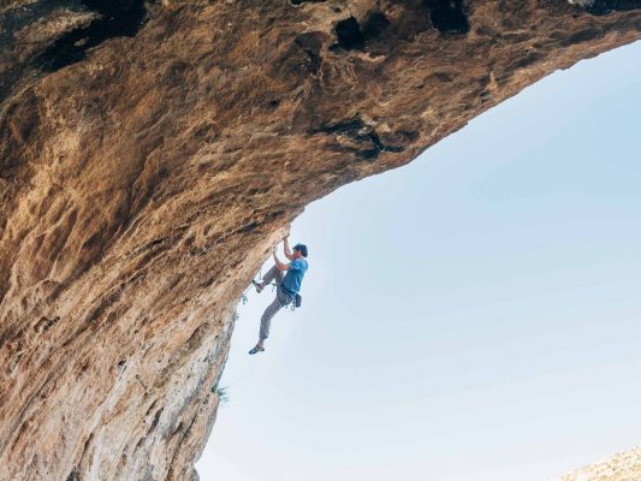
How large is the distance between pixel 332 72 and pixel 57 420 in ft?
26.1

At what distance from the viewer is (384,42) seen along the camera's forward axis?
727 cm

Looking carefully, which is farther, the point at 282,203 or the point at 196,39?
the point at 282,203

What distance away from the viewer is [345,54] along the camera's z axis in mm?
7399

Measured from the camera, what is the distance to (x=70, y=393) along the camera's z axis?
10423 mm

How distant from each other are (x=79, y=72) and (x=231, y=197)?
3.71 m

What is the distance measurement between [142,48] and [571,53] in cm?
593

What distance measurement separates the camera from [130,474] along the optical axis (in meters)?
14.5

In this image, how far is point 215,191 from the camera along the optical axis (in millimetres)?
9213

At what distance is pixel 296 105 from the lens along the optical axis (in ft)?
26.4

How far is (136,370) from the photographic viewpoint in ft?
41.9

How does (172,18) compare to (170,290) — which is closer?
(172,18)

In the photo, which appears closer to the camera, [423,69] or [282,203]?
[423,69]

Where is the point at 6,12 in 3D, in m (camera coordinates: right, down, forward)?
(-3.08, -2.24, 5.54)

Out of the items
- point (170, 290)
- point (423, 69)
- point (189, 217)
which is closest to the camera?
point (423, 69)

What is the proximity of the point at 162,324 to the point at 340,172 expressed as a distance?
16.8 ft

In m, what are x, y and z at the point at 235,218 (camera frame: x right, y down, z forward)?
(-1.57, -0.41, 10.40)

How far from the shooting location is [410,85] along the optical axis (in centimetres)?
825

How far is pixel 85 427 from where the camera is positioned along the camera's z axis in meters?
11.7

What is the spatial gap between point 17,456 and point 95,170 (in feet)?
18.3

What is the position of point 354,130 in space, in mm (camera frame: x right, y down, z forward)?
(525, -1718, 8838)

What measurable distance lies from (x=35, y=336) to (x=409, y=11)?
6870mm

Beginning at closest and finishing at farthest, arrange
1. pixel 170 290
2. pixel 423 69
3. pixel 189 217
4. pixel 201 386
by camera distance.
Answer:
pixel 423 69 → pixel 189 217 → pixel 170 290 → pixel 201 386
